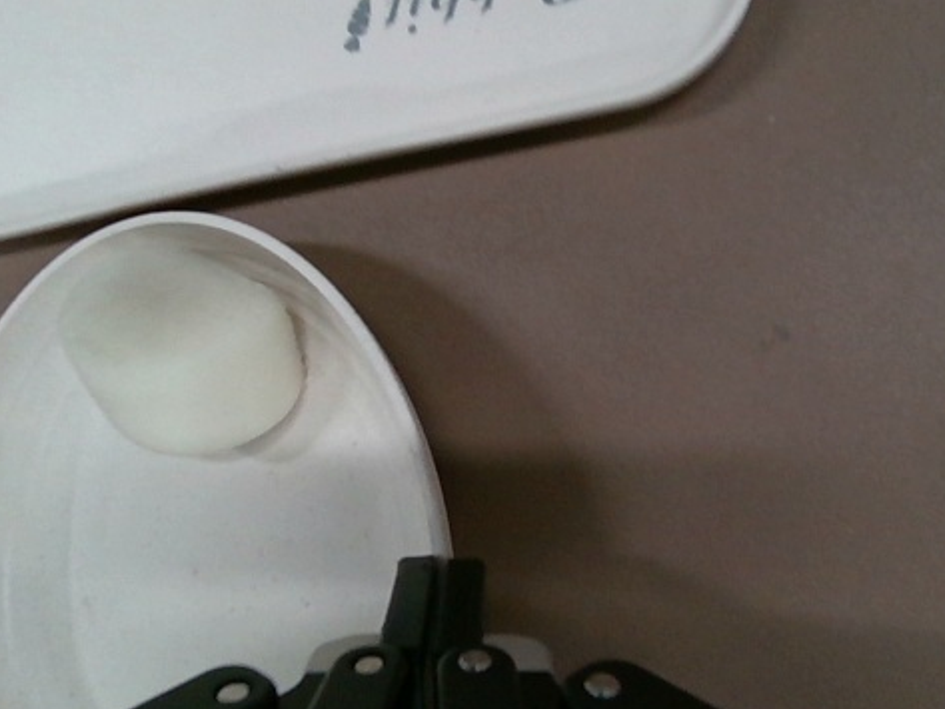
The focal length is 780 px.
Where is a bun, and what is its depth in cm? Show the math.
Pixel: (182, 366)
Opposite edges: (128, 248), (240, 444)
Size in the image = √((240 - 128)² + (444 - 248)²) = 226 px
Actual size ≈ 6.0 cm
Depth = focal length · actual size / size in the image = 780 · 6.0 / 226 = 20.7 cm
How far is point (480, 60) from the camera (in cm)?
20.6
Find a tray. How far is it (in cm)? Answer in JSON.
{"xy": [306, 20], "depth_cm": 22.8}
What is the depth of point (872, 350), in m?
0.17
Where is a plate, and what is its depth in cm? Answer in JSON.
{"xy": [90, 578], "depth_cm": 22.7}
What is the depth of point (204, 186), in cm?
23.0
